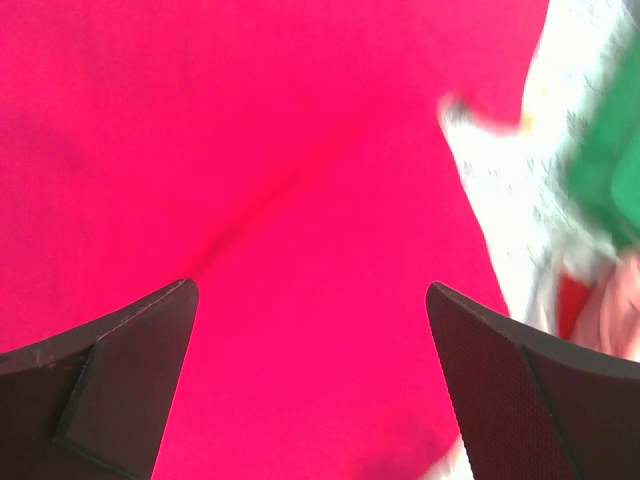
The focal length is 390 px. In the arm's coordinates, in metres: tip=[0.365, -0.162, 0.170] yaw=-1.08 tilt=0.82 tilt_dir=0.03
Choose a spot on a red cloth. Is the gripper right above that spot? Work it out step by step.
Red cloth: at (250, 149)
Where the gripper would land: (223, 238)
Gap right in the picture ≈ 0.020 m
Gap up in the picture ≈ 0.062 m
Picture right, in the arm's axes = (cos(yaw), sin(yaw)) = (cos(-1.08), sin(-1.08)) = (0.471, -0.882)
Picture up, in the arm's axes = (-sin(yaw), cos(yaw)) = (0.882, 0.471)
Move = gap right × picture right + gap up × picture up = 0.020 × (0.471, -0.882) + 0.062 × (0.882, 0.471) = (0.064, 0.012) m
Target = tip + move = (0.365, -0.162) + (0.064, 0.012) = (0.429, -0.150) m
Length of the move = √(0.064² + 0.012²) = 0.065 m
Lined up (within 0.02 m)? 0.065 ≥ 0.02, so no
